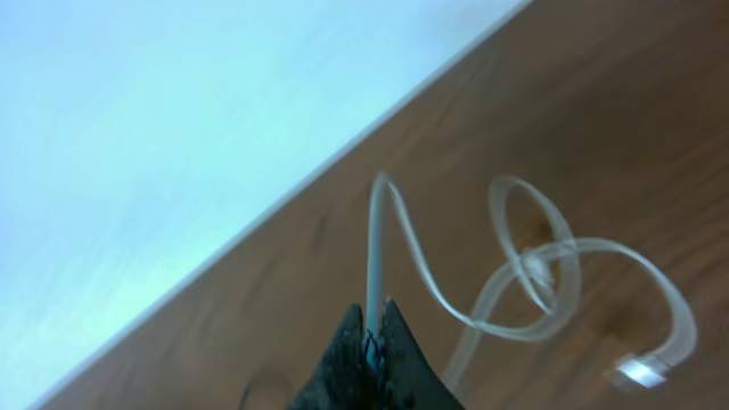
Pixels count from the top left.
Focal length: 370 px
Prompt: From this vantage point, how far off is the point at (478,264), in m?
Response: 0.342 m.

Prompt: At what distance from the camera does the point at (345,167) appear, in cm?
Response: 47.7 cm.

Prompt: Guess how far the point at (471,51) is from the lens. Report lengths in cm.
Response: 41.9 cm.

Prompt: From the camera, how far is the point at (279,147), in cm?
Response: 46.9 cm.

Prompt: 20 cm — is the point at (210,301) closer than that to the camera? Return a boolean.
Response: False

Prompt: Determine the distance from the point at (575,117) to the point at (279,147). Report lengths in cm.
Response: 32.8 cm.

